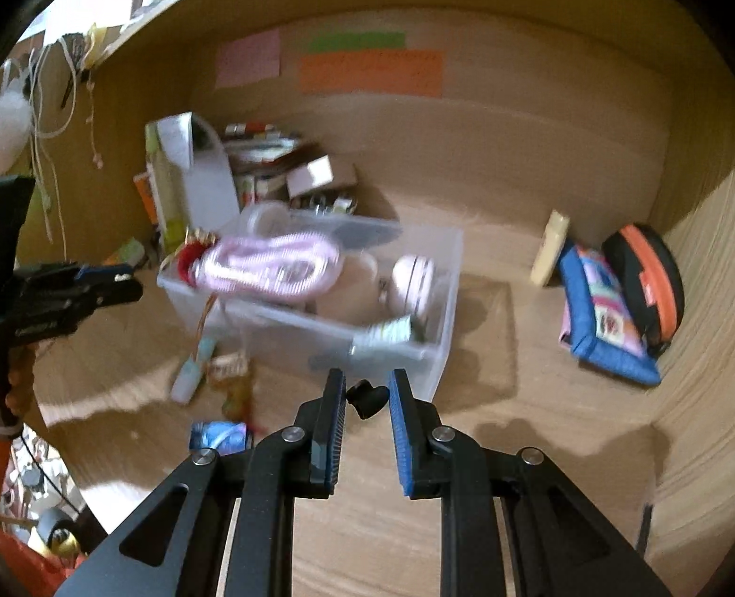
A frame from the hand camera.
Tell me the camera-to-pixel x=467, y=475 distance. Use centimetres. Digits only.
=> 5.9
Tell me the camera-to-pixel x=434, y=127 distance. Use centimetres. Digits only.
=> 32.0
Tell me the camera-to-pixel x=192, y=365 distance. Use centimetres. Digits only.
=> 22.2
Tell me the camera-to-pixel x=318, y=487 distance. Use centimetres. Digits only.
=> 6.4
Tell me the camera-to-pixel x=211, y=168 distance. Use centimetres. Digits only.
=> 32.6
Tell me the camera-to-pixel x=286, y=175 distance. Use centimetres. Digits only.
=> 36.2
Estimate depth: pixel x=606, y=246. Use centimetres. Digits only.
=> 26.9
